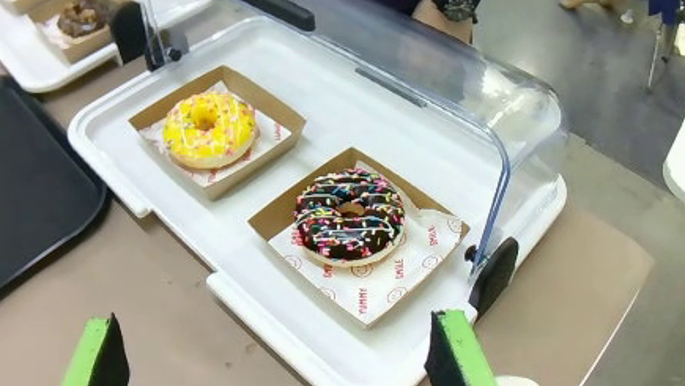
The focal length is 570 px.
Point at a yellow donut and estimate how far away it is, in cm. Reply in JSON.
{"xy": [211, 131], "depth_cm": 55.5}
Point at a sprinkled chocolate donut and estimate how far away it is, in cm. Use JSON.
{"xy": [348, 215], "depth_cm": 46.9}
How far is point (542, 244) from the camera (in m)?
0.48
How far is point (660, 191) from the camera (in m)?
1.65
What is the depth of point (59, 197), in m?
0.55
